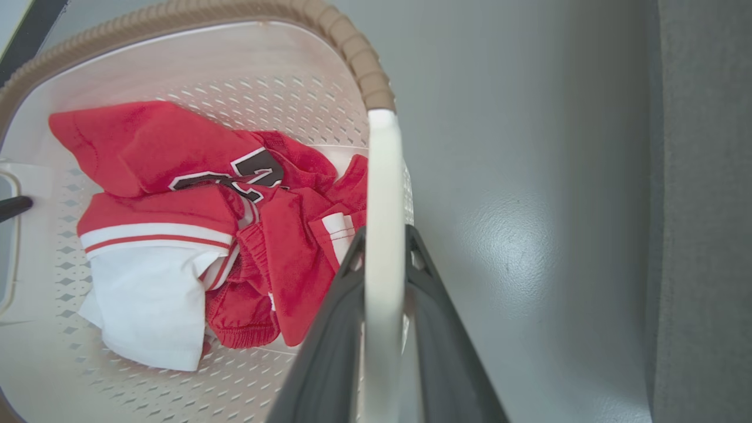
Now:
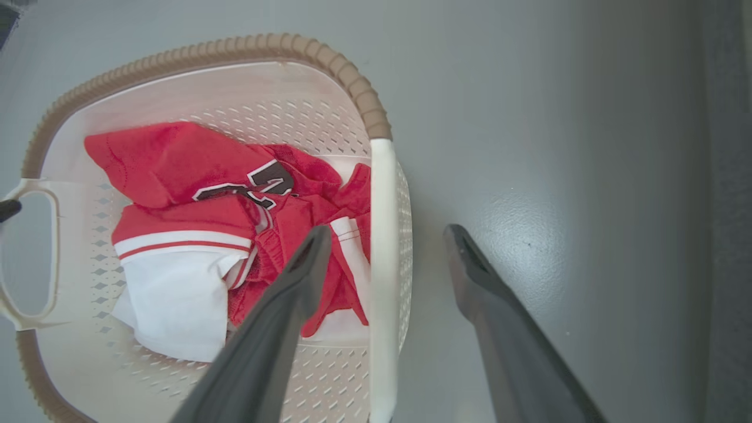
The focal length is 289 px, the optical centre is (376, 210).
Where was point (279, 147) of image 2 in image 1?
[269, 134]
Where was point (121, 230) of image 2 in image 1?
[88, 220]
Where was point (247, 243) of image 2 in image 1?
[227, 239]
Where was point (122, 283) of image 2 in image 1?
[90, 279]
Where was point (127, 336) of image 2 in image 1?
[94, 339]
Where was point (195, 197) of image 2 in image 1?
[171, 186]
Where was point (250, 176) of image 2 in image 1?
[234, 165]
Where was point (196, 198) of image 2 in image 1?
[173, 188]
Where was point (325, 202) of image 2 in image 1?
[318, 196]
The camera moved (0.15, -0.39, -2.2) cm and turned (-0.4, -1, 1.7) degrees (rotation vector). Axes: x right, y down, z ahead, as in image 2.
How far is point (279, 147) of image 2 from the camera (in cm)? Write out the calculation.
In image 1: (269, 134)
Lens distortion: small
Corrected for the turn = (269, 134) rotated by (0.4, 1, -1.7) degrees = (272, 135)
Shift in y = 135 − 147 = -12 px
Pixels from centre = 135 − 210 = -75 px
Depth = (focal length × move down − pixels from centre × move ahead) ÷ shift = (289 × (-0.39) − (-75) × (-2.2)) ÷ (-12) = (-112.71 − 165) ÷ (-12) = -277.71 ÷ (-12) = 23.1 cm
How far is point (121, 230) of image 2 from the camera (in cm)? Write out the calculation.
In image 1: (88, 220)
Lens distortion: too large to triangulate
Estimated depth ≈ 21.8 cm
